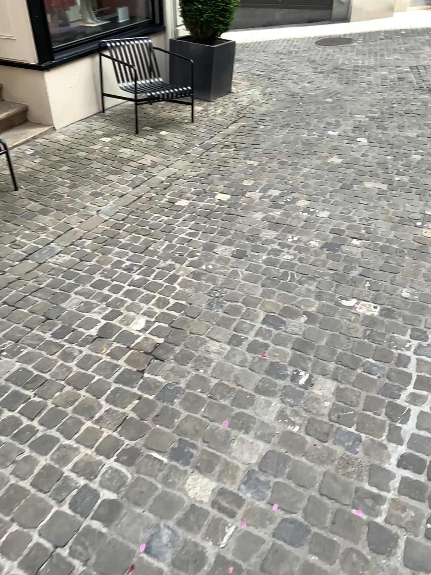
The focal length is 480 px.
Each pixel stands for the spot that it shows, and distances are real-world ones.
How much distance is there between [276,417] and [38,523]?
893 mm

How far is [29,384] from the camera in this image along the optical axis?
2.02 metres

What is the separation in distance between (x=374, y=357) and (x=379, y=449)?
49 centimetres

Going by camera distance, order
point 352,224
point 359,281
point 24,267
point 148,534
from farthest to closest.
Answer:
point 352,224, point 24,267, point 359,281, point 148,534

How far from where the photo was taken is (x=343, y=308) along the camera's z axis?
2.39 meters

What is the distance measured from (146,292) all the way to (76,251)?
0.67 m

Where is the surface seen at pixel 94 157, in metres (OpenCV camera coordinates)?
(-1.08, -1.11, 4.27)

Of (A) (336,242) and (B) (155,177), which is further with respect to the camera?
(B) (155,177)

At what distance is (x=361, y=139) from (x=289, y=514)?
3.96 metres

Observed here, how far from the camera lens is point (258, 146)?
4578 mm

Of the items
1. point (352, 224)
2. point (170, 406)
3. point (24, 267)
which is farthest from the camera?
point (352, 224)

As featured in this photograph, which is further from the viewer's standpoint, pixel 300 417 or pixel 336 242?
pixel 336 242

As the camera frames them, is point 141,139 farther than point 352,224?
Yes

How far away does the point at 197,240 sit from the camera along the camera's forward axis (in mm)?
3049

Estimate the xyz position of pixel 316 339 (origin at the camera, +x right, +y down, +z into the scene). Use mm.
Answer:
(472, 268, 2205)

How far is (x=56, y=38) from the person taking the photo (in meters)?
4.66

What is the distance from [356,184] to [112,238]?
75.6 inches

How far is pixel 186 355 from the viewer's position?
215 centimetres

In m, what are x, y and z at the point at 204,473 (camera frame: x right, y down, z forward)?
(-0.04, 0.66, 1.63)

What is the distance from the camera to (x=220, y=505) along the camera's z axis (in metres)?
1.53

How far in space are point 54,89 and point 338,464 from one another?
14.0 ft

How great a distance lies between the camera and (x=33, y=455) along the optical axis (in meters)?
1.72

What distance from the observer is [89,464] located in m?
1.68
